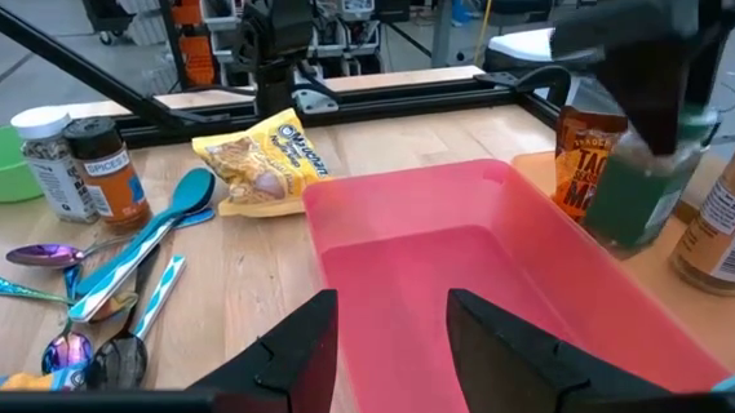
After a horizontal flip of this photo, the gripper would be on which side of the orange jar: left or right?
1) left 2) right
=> 1)
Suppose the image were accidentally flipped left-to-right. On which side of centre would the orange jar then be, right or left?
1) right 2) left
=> 1)
